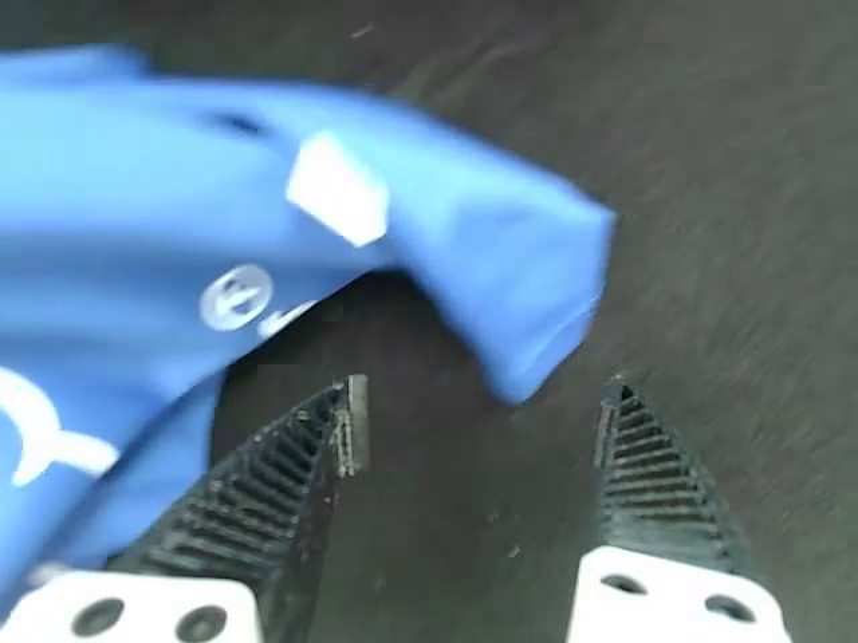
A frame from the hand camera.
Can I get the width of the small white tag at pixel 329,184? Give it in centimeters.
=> 1.7 cm
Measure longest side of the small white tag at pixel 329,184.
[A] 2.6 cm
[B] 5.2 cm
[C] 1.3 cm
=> A
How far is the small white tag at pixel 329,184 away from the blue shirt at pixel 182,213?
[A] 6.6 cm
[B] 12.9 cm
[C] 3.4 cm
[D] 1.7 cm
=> C
